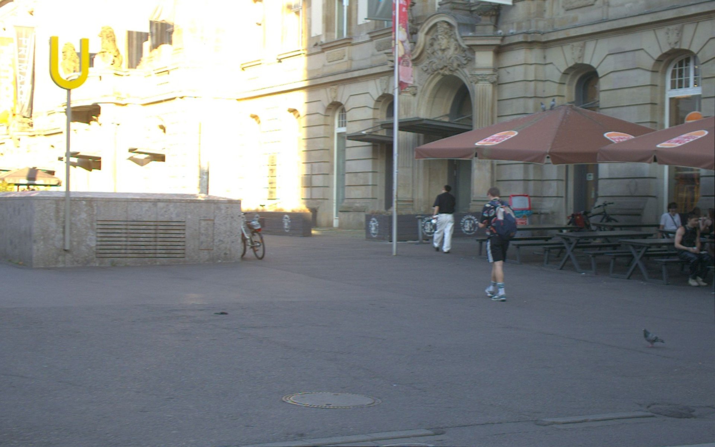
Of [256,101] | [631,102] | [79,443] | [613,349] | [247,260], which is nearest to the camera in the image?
[79,443]

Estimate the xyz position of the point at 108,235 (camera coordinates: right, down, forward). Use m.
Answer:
(-4.90, 0.32, 25.35)

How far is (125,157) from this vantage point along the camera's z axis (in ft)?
192

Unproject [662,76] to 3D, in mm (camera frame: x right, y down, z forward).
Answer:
(7682, -3529, 31923)

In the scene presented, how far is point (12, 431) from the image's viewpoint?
829cm

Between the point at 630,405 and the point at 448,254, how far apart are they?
18.3 meters

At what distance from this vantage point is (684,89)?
31.9 metres

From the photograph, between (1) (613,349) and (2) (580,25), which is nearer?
(1) (613,349)

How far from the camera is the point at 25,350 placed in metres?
12.4

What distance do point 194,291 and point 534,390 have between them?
9313mm

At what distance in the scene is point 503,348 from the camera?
44.8 ft

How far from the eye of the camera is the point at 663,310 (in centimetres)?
1888

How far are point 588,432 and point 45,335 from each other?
22.0ft

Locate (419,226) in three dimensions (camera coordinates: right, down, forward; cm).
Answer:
(175, 21, 3484)

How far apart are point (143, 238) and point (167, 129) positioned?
32506 millimetres

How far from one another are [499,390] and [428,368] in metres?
1.29

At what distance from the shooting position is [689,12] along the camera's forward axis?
100 ft

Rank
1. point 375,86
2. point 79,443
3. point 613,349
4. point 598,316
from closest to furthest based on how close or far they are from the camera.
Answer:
point 79,443 → point 613,349 → point 598,316 → point 375,86

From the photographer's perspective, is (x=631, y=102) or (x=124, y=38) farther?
(x=124, y=38)

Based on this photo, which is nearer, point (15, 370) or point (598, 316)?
point (15, 370)

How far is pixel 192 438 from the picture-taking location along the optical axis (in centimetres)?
833

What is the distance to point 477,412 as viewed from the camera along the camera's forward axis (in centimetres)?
968

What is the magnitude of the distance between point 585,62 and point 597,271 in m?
10.7
